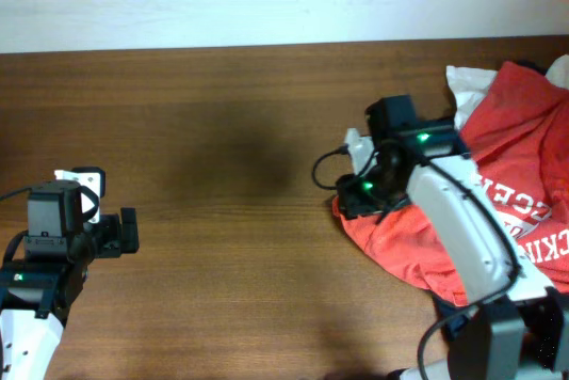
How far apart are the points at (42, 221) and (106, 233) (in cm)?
14.0
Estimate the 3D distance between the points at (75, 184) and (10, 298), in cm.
15.5
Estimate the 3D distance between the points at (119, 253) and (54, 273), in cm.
17.7
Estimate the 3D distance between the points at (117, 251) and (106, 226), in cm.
3.9
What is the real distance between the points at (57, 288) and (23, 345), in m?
0.064
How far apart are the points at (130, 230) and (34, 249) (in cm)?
16.4
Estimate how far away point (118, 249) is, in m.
0.690
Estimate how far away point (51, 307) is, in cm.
49.9
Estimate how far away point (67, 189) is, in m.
0.569
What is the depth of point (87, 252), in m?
0.628
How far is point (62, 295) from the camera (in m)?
0.522
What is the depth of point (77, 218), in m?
0.588
